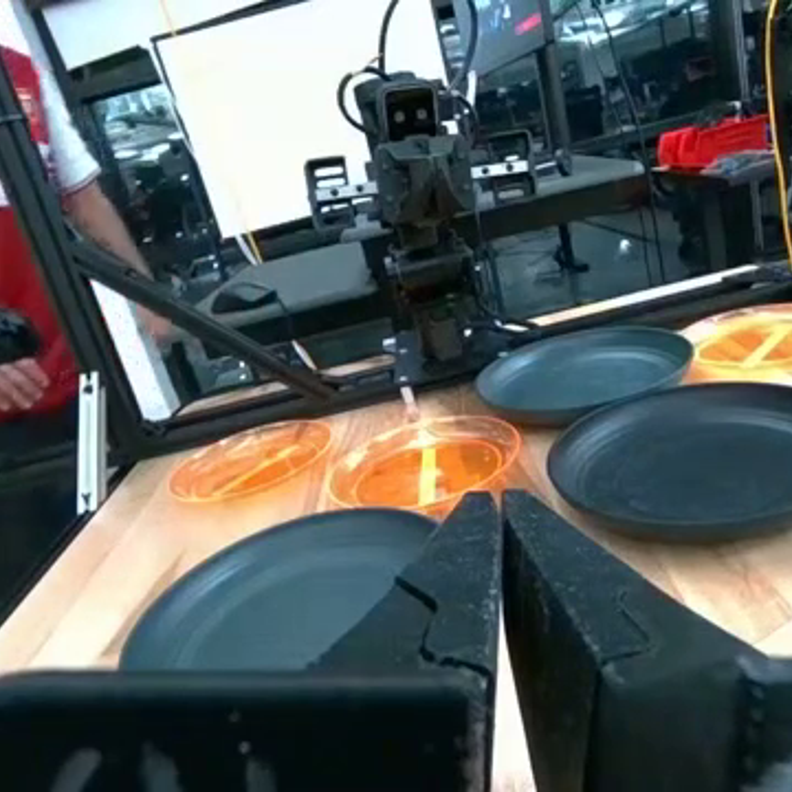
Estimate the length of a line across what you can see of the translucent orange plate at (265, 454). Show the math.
Real span ≈ 16.0 cm
Opposite edges: (169, 489), (330, 435)
Apparent span = √((330 - 169)² + (489 - 435)²) = 170 px
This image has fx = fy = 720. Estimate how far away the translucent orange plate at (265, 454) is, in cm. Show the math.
Distance from the camera = focal length × real span / apparent span = 720 × 16.0 / 170 = 67.8 cm
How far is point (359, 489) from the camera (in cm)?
57.5
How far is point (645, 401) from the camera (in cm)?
55.5
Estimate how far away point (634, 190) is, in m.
1.068
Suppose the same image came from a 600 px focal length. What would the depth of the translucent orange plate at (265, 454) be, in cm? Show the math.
Distance from the camera = focal length × real span / apparent span = 600 × 16.0 / 170 = 56.5 cm
